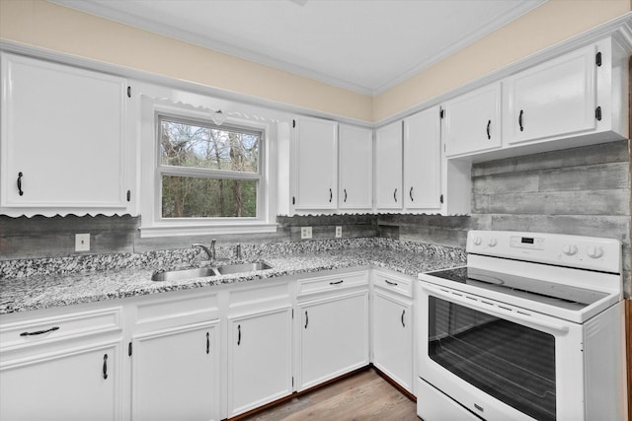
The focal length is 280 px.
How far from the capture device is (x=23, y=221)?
1.68 metres

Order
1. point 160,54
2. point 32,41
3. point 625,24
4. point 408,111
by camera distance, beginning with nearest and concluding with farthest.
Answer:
point 625,24 < point 32,41 < point 160,54 < point 408,111

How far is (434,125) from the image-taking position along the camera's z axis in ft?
7.16

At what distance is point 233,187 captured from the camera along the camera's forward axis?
2480mm

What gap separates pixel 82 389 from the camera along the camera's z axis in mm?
1367

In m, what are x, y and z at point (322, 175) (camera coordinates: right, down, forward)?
(0.06, -0.32, 2.50)

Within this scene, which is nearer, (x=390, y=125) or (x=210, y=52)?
(x=210, y=52)

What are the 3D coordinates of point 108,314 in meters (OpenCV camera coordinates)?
(-1.06, 0.53, 1.42)

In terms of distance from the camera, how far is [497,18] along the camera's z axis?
6.04ft

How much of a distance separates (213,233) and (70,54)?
1402 mm

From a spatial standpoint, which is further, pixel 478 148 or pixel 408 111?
pixel 408 111

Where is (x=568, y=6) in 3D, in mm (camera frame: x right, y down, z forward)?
(1417, -1148, 1565)

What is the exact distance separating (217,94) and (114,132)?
2.48 ft

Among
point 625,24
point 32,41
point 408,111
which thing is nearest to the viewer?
point 625,24

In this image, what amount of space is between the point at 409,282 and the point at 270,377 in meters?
1.15

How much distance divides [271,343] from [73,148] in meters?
1.69

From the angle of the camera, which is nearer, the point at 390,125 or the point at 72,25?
the point at 72,25

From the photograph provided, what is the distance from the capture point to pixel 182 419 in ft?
5.24

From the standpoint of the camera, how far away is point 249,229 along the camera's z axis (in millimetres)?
2426

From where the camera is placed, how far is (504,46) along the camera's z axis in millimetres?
1862

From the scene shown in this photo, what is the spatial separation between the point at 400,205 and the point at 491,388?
1440 millimetres

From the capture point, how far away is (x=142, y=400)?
4.92 ft

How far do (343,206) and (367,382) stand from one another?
1.45 meters
